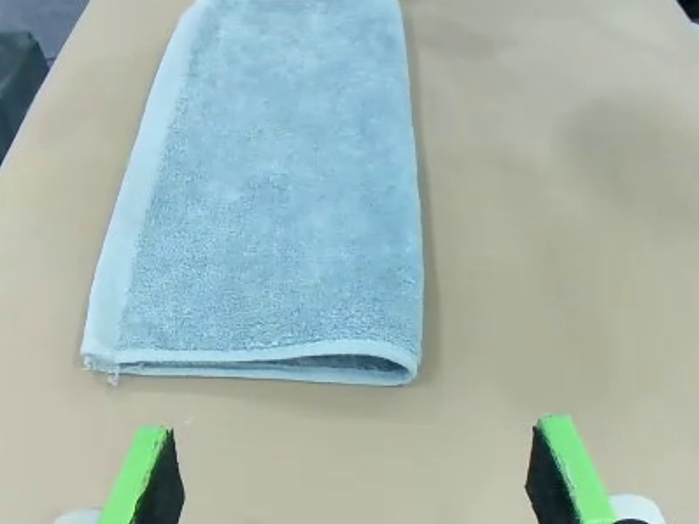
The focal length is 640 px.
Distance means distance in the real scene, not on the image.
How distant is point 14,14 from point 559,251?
229.1 cm

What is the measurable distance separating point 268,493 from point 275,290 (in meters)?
0.109

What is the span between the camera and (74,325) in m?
0.312

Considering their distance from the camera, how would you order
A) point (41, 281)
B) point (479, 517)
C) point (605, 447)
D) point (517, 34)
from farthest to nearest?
point (517, 34) → point (41, 281) → point (605, 447) → point (479, 517)

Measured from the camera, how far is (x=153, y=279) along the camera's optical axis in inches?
12.96

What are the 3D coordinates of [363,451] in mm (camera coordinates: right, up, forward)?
(6, -88, 288)

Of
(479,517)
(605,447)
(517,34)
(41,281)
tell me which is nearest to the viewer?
(479,517)

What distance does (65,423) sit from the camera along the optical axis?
0.916 ft

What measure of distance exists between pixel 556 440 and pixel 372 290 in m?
0.225

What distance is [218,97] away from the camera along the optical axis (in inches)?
16.64

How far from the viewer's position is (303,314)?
1.073 ft

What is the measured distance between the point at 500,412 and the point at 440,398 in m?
0.031

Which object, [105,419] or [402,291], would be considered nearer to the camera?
[105,419]

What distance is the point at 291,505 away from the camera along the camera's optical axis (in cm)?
26.9

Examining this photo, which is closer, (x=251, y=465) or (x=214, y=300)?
(x=251, y=465)

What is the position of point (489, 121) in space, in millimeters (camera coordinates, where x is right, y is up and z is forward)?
(100, 100, 439)

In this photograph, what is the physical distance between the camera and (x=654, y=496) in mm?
282

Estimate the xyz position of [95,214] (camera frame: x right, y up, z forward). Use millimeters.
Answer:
(-151, 28, 357)

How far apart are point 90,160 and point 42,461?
0.650 ft

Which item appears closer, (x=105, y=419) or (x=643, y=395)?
(x=105, y=419)

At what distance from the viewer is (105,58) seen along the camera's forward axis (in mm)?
447

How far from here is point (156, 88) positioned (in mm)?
425

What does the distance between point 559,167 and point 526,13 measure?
207 millimetres
